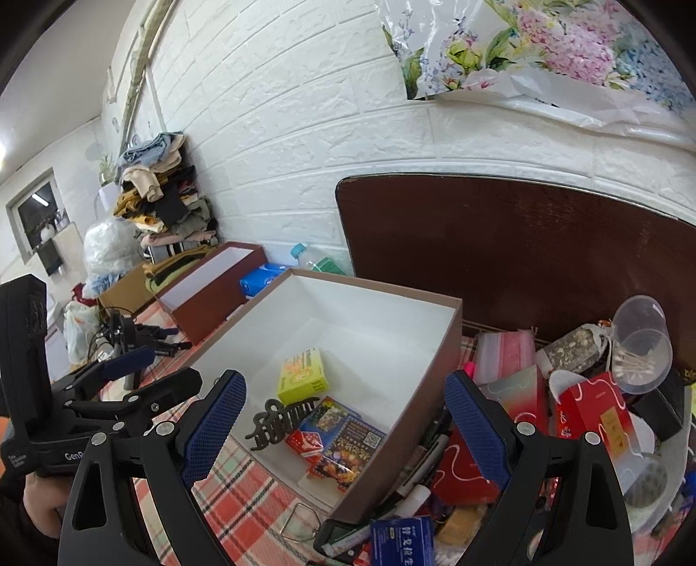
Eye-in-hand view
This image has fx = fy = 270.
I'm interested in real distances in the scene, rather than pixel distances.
A straight line from point [285, 102] to point [337, 209] would be 21.4 cm long.
Point [285, 102] lies at roughly 35.2 cm from the camera.
Of point [337, 209] and point [437, 279], the more remote from the camera is point [337, 209].
As the crow flies, point [437, 279] to point [202, 192] is 69.9 cm.
From where the picture was taken, point [301, 139] is about 38.7 cm away.
The depth of point [383, 210] is 37.1 cm.
Point [252, 220] sits 61.3 cm from the camera.
